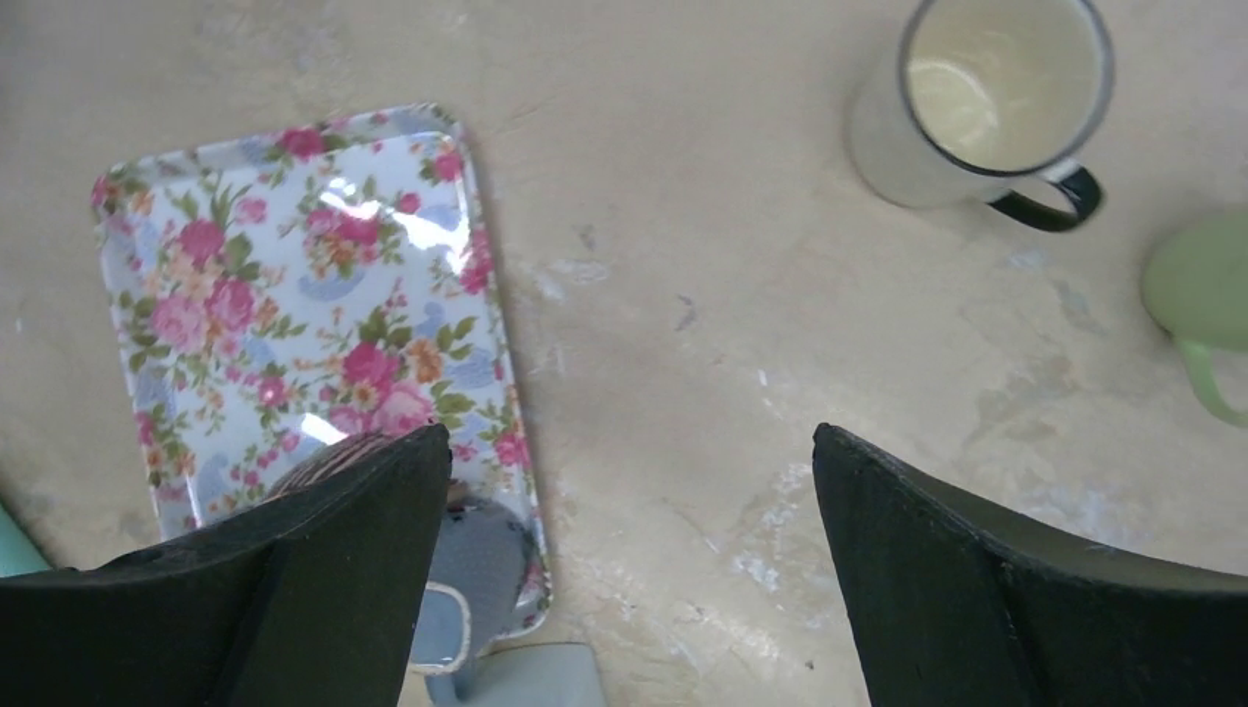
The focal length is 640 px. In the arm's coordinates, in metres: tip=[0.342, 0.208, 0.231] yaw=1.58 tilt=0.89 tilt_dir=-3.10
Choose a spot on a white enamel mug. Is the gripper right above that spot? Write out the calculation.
White enamel mug: at (986, 96)
Where the gripper would land: (644, 437)
Error right in the image ≈ 0.187 m
Error up in the image ≈ 0.185 m
Image right, in the arm's axes = (cos(yaw), sin(yaw)) = (cos(1.58), sin(1.58)) = (-0.009, 1.000)
Image up, in the arm's axes = (-sin(yaw), cos(yaw)) = (-1.000, -0.009)
Move = error right * image right + error up * image up = 0.187 * (-0.009, 1.000) + 0.185 * (-1.000, -0.009) = (-0.187, 0.185) m
New position = tip + move = (0.342, 0.208) + (-0.187, 0.185) = (0.155, 0.393) m
Length of the move = sqrt((-0.187)^2 + 0.185^2) = 0.263 m
Lined up (within 0.02 m)? 0.263 >= 0.02, so no
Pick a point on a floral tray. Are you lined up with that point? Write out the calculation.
Floral tray: at (221, 295)
Where the gripper would land: (644, 437)
Error right in the image ≈ -0.240 m
Error up in the image ≈ 0.080 m
Image right, in the arm's axes = (cos(yaw), sin(yaw)) = (cos(1.58), sin(1.58)) = (-0.009, 1.000)
Image up, in the arm's axes = (-sin(yaw), cos(yaw)) = (-1.000, -0.009)
Move = error right * image right + error up * image up = -0.240 * (-0.009, 1.000) + 0.080 * (-1.000, -0.009) = (-0.078, -0.241) m
New position = tip + move = (0.342, 0.208) + (-0.078, -0.241) = (0.264, -0.033) m
Length of the move = sqrt((-0.078)^2 + (-0.241)^2) = 0.253 m
Lined up (within 0.02 m)? 0.253 >= 0.02, so no
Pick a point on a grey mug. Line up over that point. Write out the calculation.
Grey mug: at (468, 567)
Where the gripper would land: (644, 437)
Error right in the image ≈ -0.079 m
Error up in the image ≈ -0.056 m
Image right, in the arm's axes = (cos(yaw), sin(yaw)) = (cos(1.58), sin(1.58)) = (-0.009, 1.000)
Image up, in the arm's axes = (-sin(yaw), cos(yaw)) = (-1.000, -0.009)
Move = error right * image right + error up * image up = -0.079 * (-0.009, 1.000) + (-0.056) * (-1.000, -0.009) = (0.057, -0.078) m
New position = tip + move = (0.342, 0.208) + (0.057, -0.078) = (0.399, 0.130) m
Length of the move = sqrt(0.057^2 + (-0.078)^2) = 0.097 m
Already lined up (within 0.02 m)? 0.097 >= 0.02, so no
